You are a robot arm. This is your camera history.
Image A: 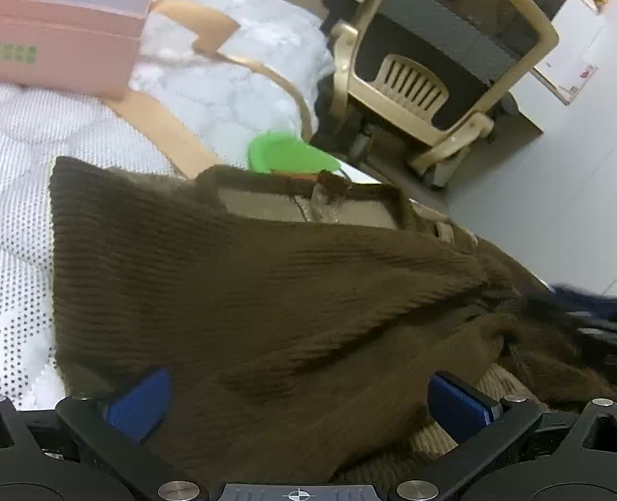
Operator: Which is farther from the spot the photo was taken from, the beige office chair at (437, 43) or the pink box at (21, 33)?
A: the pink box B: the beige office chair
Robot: B
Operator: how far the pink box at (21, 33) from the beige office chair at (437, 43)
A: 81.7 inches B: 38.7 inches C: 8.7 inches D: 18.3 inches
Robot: B
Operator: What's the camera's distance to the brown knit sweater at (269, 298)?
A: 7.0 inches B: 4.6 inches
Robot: A
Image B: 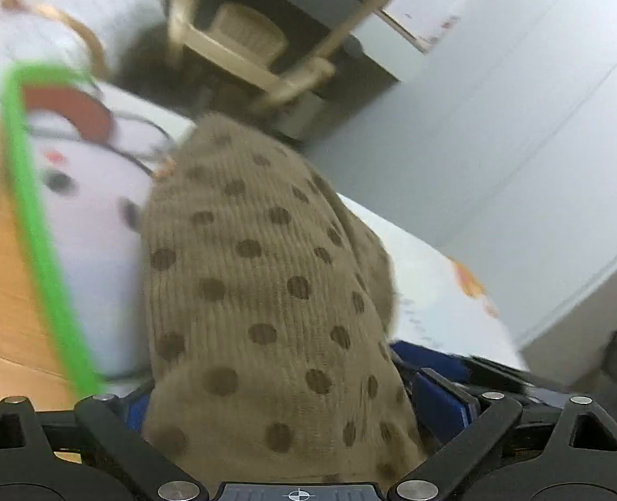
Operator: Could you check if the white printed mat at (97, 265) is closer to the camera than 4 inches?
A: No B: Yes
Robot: A
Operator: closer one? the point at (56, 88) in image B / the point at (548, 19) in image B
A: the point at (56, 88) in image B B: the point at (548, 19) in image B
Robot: A
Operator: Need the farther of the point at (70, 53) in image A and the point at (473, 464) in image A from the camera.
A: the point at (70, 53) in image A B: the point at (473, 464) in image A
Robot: A
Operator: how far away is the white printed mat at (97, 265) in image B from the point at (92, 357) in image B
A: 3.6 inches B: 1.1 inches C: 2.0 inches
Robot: C
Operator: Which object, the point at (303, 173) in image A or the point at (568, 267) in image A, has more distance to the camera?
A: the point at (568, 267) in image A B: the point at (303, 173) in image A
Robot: A
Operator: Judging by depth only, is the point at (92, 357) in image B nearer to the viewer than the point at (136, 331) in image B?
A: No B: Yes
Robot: B
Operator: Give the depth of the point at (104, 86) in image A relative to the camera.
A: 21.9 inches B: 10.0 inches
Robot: B
